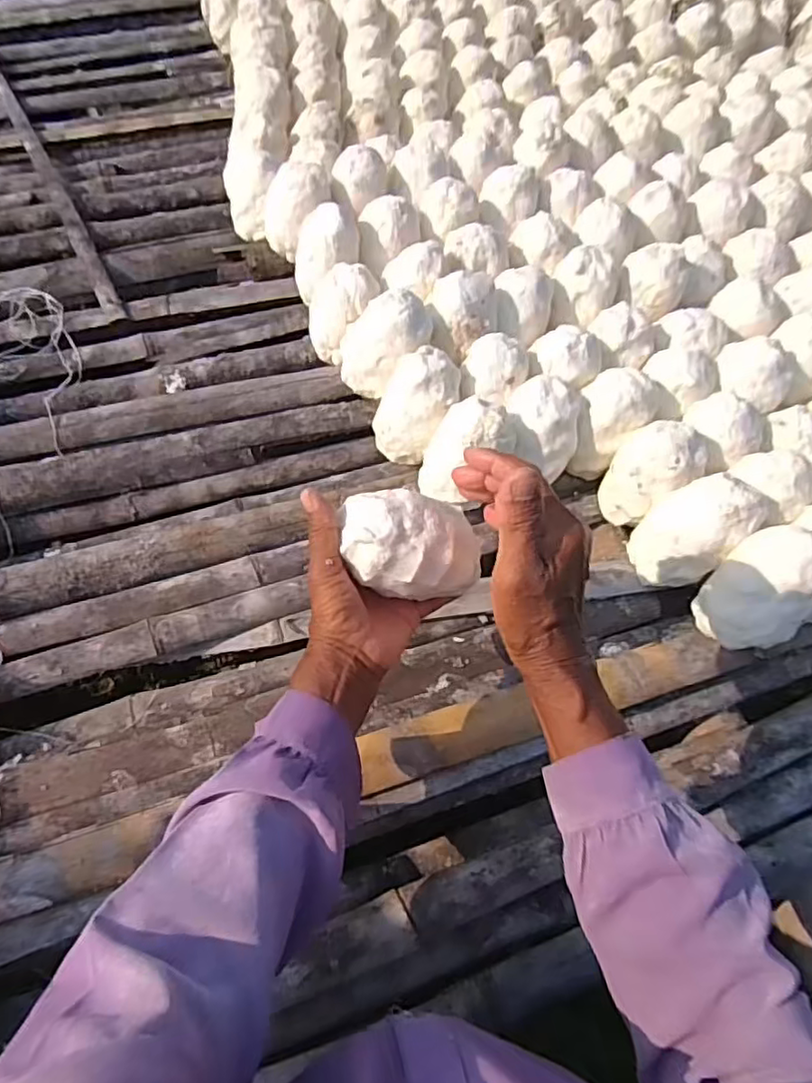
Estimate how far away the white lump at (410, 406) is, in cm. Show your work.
Opposite edges: (446, 354), (383, 457)
True size ≈ 12.8 cm
Size in the image = √((446 - 383)² + (457 - 354)²) = 121 px
Focal length ≈ 630 px
Distance from the camera = focal length · true size / size in the image = 630 · 12.8 / 121 = 66.6 cm
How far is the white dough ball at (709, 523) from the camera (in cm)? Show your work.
Opposite edges: (639, 577), (748, 485)
True size ≈ 13.5 cm
Size in the image = √((748 - 639)² + (577 - 485)²) = 143 px
Distance from the camera = focal length · true size / size in the image = 630 · 13.5 / 143 = 59.5 cm
